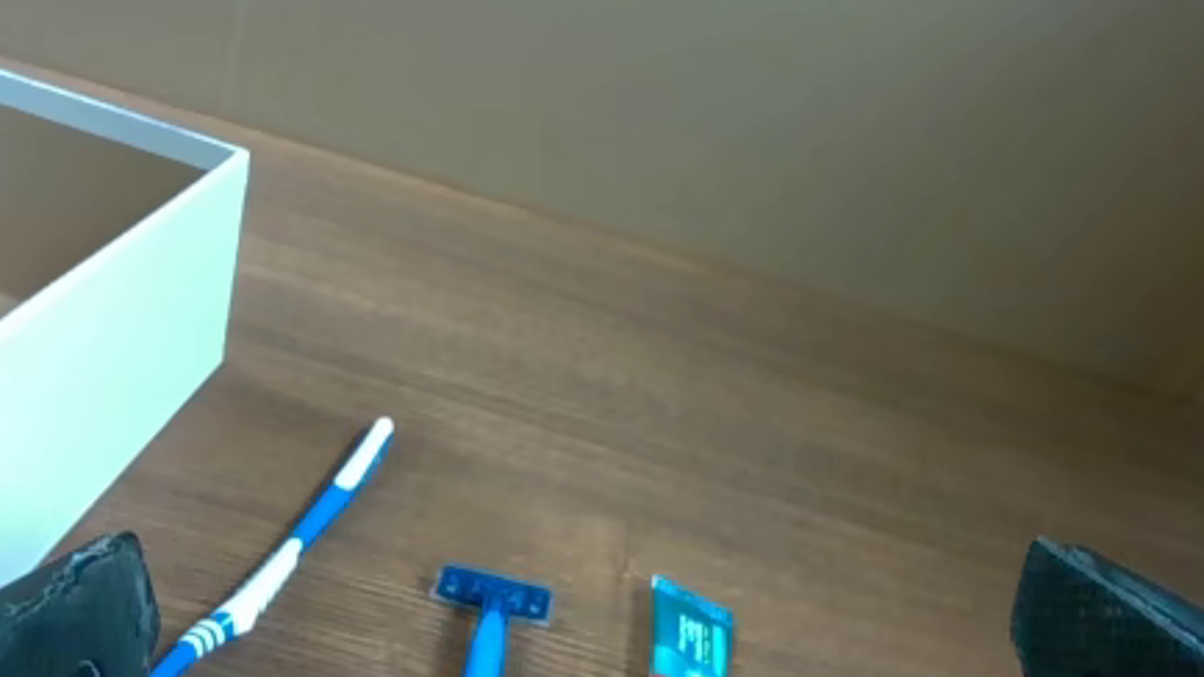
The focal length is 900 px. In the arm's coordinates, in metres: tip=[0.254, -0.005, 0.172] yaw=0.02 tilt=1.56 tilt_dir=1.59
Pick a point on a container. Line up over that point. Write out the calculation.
Container: at (59, 309)
Spot straight below the gripper: below the picture
Offset right in the picture: about -0.127 m
Offset up in the picture: about 0.138 m
Picture right, in the arm's axes = (cos(yaw), sin(yaw)) = (cos(0.02), sin(0.02)) = (1.000, 0.020)
Picture up, in the arm's axes = (-sin(yaw), cos(yaw)) = (-0.020, 1.000)
Move = offset right * picture right + offset up * picture up = -0.127 * (1.000, 0.020) + 0.138 * (-0.020, 1.000) = (-0.130, 0.135) m
Goal = tip + move = (0.254, -0.005) + (-0.130, 0.135) = (0.124, 0.130) m
Distance to move = sqrt((-0.130)^2 + 0.135^2) = 0.187 m
Lined up before moving (within 0.02 m)? 0.187 >= 0.02, so no
